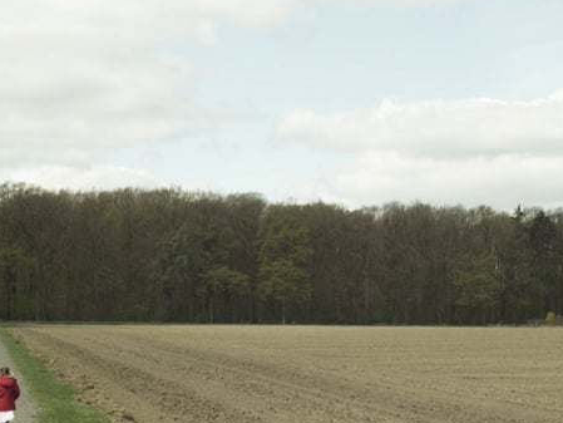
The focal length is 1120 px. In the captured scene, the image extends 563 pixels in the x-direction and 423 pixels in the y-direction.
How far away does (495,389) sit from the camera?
105 ft

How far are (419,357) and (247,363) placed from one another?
1072 centimetres

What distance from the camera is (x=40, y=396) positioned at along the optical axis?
87.8ft

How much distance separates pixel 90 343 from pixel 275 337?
18.7 metres

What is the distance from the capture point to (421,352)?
56.0 m

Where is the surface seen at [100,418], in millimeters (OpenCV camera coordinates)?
(-3419, 3934, 21687)

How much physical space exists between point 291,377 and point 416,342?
35.4 meters

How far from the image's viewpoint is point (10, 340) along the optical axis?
60.6 metres

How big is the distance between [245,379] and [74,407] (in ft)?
34.8

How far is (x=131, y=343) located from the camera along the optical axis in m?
61.8

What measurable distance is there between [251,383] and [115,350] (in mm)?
20904

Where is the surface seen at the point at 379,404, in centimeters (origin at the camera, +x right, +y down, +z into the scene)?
(234, 459, 2666)

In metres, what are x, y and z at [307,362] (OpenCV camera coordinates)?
(1.08, 6.03, 45.08)

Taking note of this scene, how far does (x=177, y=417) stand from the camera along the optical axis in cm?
2278

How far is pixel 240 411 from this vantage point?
2417 centimetres

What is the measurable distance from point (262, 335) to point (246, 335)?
1.22m

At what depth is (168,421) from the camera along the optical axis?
72.3 ft

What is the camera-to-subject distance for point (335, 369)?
40.3 metres
